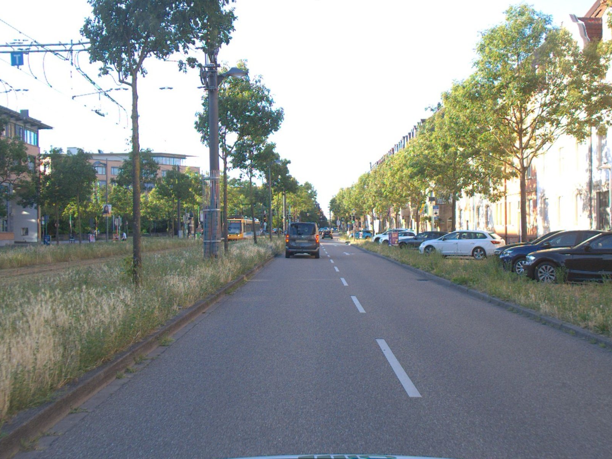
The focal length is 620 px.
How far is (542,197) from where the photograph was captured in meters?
45.7

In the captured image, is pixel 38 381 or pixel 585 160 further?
pixel 585 160

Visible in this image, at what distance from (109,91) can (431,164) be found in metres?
21.5

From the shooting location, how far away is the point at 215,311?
11520mm

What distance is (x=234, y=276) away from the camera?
1709 cm

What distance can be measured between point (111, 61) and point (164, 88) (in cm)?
772

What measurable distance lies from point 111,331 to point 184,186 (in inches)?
2277

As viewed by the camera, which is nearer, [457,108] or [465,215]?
[457,108]

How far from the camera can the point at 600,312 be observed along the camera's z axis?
9112 millimetres

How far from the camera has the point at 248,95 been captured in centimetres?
2366

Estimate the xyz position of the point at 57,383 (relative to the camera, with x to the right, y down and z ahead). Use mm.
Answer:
(-2135, 1259, 5344)

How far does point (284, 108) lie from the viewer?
2500 centimetres

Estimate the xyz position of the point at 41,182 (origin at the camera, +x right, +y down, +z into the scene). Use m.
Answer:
(-26.59, -4.50, 62.44)

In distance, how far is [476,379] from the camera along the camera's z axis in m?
6.62

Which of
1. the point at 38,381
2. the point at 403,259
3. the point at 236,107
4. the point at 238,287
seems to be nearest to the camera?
the point at 38,381

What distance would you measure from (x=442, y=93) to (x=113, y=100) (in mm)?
13287

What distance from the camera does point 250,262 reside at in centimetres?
2243

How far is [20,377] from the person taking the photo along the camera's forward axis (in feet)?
16.0

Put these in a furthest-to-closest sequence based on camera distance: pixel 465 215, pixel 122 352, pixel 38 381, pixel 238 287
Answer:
pixel 465 215, pixel 238 287, pixel 122 352, pixel 38 381

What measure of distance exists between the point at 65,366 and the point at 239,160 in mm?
33547

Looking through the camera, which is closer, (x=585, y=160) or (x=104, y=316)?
(x=104, y=316)

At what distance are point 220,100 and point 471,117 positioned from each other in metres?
9.73

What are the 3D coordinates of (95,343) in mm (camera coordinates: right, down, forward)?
(-2115, 1086, 6228)
